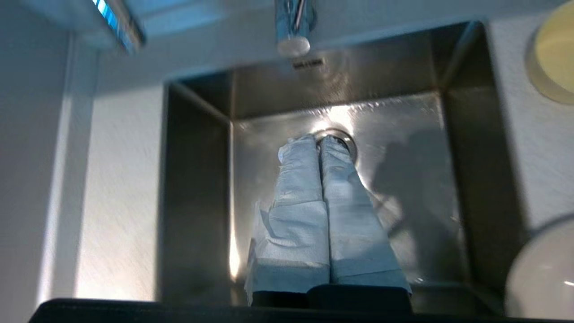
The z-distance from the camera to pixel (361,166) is 24.2 inches.
